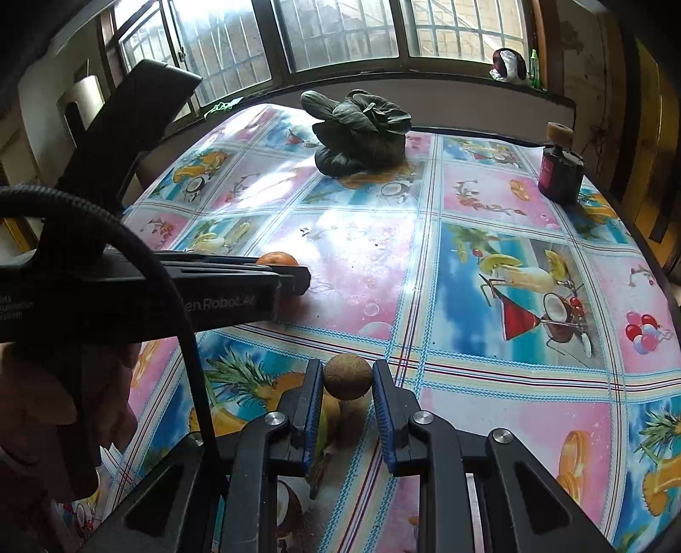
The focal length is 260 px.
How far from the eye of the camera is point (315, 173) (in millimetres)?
330

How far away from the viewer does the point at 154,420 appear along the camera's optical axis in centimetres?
13.5

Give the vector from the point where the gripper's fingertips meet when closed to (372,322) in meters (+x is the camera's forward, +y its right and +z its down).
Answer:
(0.030, 0.017, -0.024)

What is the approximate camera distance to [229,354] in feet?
0.532

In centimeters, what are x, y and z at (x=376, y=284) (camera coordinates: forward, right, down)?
(17.8, 2.3, -1.2)

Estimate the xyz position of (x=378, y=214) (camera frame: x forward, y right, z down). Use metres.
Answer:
(0.232, 0.033, -0.082)

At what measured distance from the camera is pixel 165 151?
1.253m

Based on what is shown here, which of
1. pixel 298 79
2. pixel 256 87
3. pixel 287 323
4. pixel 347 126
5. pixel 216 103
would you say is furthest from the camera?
pixel 216 103

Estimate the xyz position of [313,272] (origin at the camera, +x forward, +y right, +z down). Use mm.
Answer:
(196, -22, -23)

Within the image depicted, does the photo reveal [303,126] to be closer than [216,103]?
Yes

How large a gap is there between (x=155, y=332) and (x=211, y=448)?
0.038m

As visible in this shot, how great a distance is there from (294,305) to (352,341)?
0.166ft

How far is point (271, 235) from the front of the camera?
240mm

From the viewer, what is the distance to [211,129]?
3.670 feet

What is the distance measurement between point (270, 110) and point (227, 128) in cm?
9.2

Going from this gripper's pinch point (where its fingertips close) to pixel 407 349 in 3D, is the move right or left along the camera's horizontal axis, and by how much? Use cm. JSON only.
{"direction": "right", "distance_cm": 3.6}

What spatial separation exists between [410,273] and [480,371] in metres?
0.083

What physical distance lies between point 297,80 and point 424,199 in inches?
50.23

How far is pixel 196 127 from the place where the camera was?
1.118m

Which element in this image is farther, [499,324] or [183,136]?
[183,136]

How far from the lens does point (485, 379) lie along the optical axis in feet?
0.401

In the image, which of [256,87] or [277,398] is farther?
[256,87]

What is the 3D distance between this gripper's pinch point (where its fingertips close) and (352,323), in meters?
0.040

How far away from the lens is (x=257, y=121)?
15.38 inches

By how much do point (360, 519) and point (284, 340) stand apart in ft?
0.373

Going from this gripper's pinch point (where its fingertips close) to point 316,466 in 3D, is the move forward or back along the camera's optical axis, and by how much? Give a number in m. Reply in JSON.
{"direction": "back", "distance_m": 0.018}

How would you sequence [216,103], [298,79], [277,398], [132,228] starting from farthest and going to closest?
[216,103]
[298,79]
[132,228]
[277,398]
